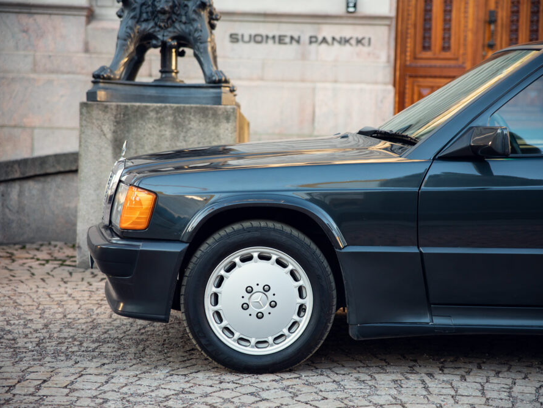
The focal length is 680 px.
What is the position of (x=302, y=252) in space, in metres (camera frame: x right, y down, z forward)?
(0.16, 0.25, 3.53)

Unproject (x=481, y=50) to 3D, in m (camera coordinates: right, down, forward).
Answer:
(3.45, -2.53, 11.13)

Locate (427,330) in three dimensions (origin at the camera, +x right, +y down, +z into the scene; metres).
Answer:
(0.81, 0.65, 3.50)

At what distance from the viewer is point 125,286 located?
3.60m

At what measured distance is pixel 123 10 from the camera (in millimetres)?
6712

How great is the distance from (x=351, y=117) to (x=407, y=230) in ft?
24.0

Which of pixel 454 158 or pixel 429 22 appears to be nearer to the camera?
pixel 454 158

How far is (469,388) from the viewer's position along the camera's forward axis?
11.3ft

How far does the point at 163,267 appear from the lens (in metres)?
3.52

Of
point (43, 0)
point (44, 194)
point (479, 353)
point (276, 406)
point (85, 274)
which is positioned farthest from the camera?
point (43, 0)

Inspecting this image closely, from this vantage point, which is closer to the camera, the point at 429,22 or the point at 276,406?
the point at 276,406

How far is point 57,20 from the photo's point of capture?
1063 cm

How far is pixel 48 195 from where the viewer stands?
764cm

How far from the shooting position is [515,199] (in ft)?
11.2

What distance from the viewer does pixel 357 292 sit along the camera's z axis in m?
3.51

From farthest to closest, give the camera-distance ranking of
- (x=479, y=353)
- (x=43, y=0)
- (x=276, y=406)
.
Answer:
(x=43, y=0) > (x=479, y=353) > (x=276, y=406)

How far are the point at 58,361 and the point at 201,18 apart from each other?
12.8 feet

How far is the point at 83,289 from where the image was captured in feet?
18.7

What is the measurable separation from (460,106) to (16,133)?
8614 millimetres

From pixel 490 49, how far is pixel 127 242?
911 centimetres

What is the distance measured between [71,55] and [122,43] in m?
4.48

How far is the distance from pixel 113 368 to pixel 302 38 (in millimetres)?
7907

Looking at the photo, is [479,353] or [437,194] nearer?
[437,194]
